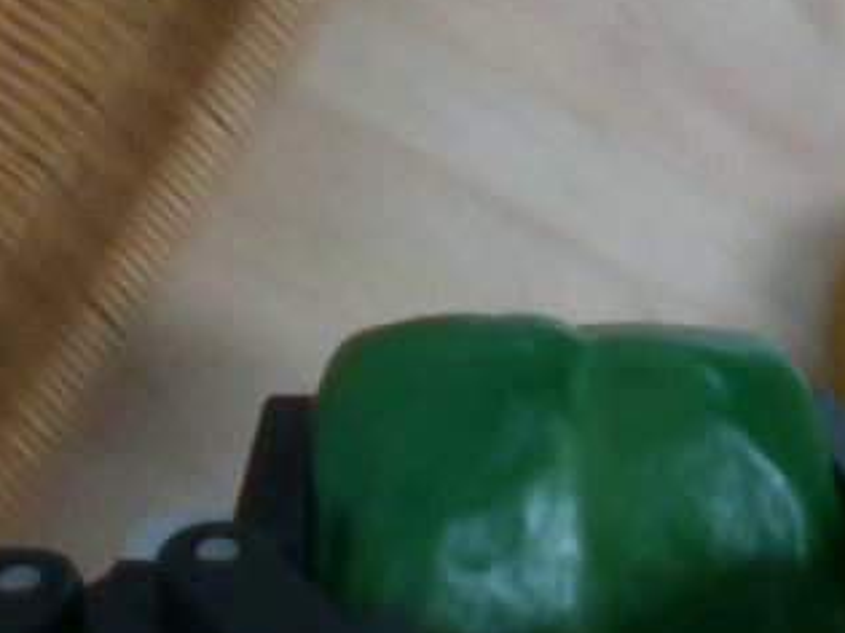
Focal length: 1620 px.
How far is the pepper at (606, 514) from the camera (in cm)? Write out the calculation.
Actual span: about 5.2 cm
Edges: (315, 514), (843, 514)
Span in pixels = 843 - 315 = 528 px
Distance from the camera = focal length * actual span / span in pixels = 1620 * 5.2 / 528 = 16.0 cm
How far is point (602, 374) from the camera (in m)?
0.166
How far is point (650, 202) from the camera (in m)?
0.391
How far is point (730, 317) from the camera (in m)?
0.385
